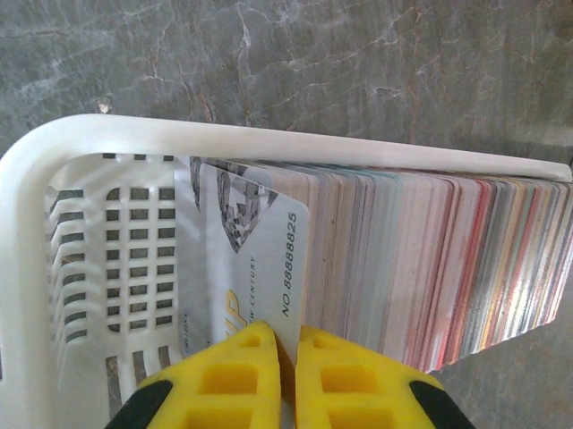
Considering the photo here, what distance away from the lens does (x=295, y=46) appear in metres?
0.139

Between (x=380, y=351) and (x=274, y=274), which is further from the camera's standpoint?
(x=380, y=351)

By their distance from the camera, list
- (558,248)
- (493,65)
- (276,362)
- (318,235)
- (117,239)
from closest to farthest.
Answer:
(276,362)
(318,235)
(117,239)
(558,248)
(493,65)

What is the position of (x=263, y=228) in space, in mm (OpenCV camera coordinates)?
(-6, 4, 84)

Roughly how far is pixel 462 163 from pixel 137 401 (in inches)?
5.56

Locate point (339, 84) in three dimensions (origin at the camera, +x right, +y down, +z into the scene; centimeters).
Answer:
(2.2, -5.6, 15.4)

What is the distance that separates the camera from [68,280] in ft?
0.383

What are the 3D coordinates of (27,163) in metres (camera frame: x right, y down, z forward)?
(-0.054, -0.010, 0.072)

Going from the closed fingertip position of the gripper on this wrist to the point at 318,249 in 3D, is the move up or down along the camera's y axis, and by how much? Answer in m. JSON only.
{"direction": "up", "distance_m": 0.025}

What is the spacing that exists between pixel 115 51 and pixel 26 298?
7.6cm

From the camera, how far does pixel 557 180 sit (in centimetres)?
19.3

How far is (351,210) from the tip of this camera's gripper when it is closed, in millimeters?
40

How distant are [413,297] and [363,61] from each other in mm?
104

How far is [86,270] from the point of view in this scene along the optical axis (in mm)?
119

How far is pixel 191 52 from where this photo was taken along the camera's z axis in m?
0.120

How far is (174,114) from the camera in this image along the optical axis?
0.122m

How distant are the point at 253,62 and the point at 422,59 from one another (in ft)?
0.306

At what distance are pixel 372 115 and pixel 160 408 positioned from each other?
15.0 cm

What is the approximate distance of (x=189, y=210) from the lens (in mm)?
120

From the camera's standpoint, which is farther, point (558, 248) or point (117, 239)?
point (558, 248)

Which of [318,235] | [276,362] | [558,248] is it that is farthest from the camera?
[558,248]

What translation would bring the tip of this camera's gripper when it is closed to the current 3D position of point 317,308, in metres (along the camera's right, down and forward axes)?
(0.008, -0.006, 0.010)

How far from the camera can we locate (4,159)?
0.070m

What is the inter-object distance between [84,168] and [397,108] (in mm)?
141

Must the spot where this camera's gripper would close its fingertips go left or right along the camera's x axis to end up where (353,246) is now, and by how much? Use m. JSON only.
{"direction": "right", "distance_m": 0.018}

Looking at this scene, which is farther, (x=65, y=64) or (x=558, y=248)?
(x=558, y=248)

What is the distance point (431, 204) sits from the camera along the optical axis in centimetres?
11.9
